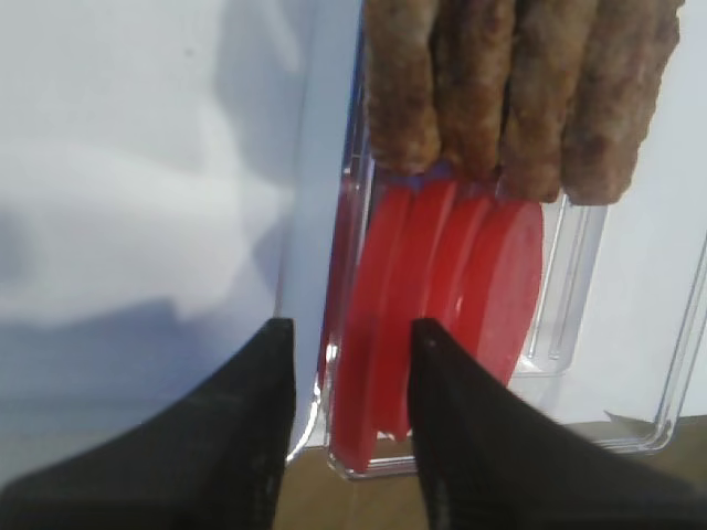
far object the point at 538,129 vs the point at 563,354:
The point at 563,354
measured distance the point at 371,396 to the point at 640,421:
20.0 centimeters
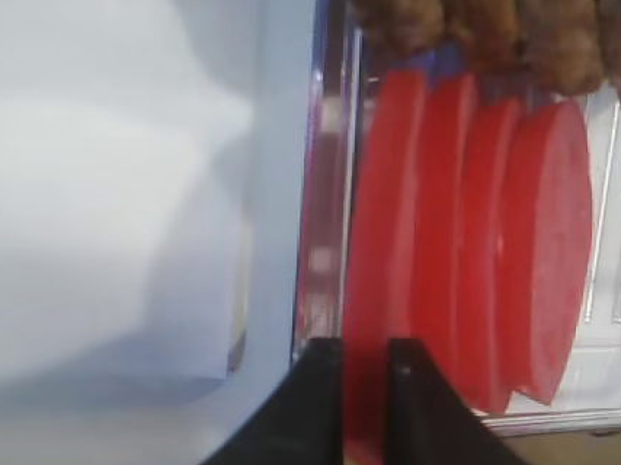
far object the point at 229,272 vs the point at 10,6:
The point at 229,272
measured distance the point at 592,163 to the point at 301,192:
9.6 centimeters
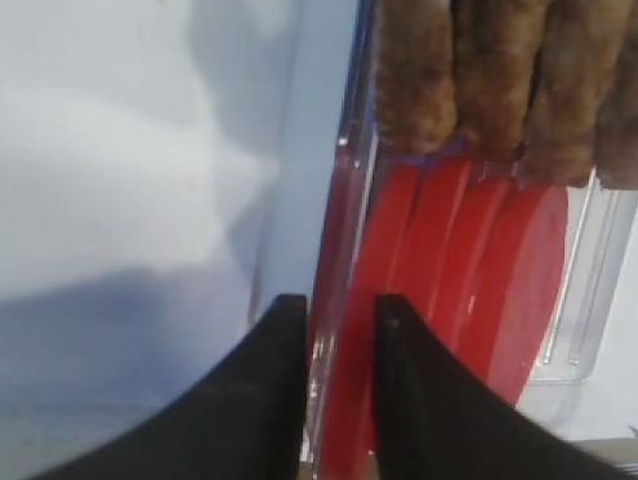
far object the point at 174,358 vs the point at 422,50:
The point at 174,358
measured distance the point at 130,107 to the point at 611,41:
11.2 centimeters
